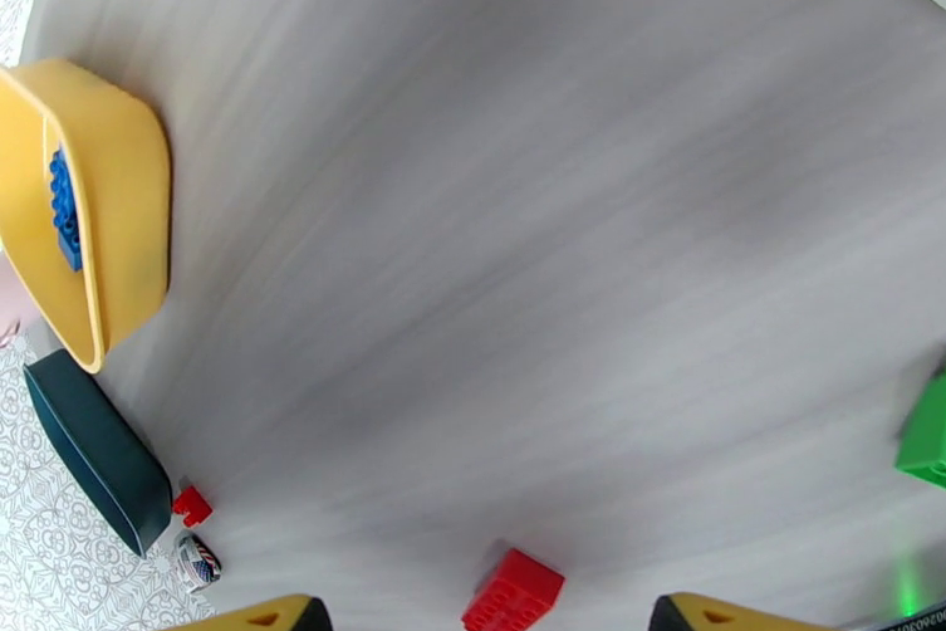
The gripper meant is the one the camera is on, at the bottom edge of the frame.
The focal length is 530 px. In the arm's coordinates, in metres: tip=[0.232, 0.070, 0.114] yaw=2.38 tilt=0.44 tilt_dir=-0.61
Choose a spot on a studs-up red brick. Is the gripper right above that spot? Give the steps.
Studs-up red brick: pixel (521, 590)
Going straight down, the gripper lands at: (636, 365)
Offset right in the image ~ -0.031 m
Offset up in the image ~ -0.120 m
Image right, in the arm's axes = (cos(yaw), sin(yaw)) = (cos(2.38), sin(2.38)) = (-0.724, 0.690)
Image up, in the arm's axes = (-sin(yaw), cos(yaw)) = (-0.690, -0.724)
Move = offset right * image right + offset up * image up = -0.031 * (-0.724, 0.690) + (-0.120) * (-0.690, -0.724) = (0.105, 0.065) m
Target = tip + move = (0.232, 0.070) + (0.105, 0.065) = (0.337, 0.135) m
Distance to move = sqrt(0.105**2 + 0.065**2) = 0.123 m
Lined up (within 0.02 m)? 0.123 >= 0.02, so no
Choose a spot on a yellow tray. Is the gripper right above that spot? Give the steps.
Yellow tray: pixel (119, 272)
Going straight down, the gripper lands at: (636, 365)
Offset right in the image ~ -0.236 m
Offset up in the image ~ 0.023 m
Image right, in the arm's axes = (cos(yaw), sin(yaw)) = (cos(2.38), sin(2.38)) = (-0.724, 0.690)
Image up, in the arm's axes = (-sin(yaw), cos(yaw)) = (-0.690, -0.724)
Move = offset right * image right + offset up * image up = -0.236 * (-0.724, 0.690) + 0.023 * (-0.690, -0.724) = (0.155, -0.179) m
Target = tip + move = (0.232, 0.070) + (0.155, -0.179) = (0.387, -0.109) m
Distance to move = sqrt(0.155**2 + (-0.179)**2) = 0.237 m
Lined up (within 0.02 m)? 0.237 >= 0.02, so no
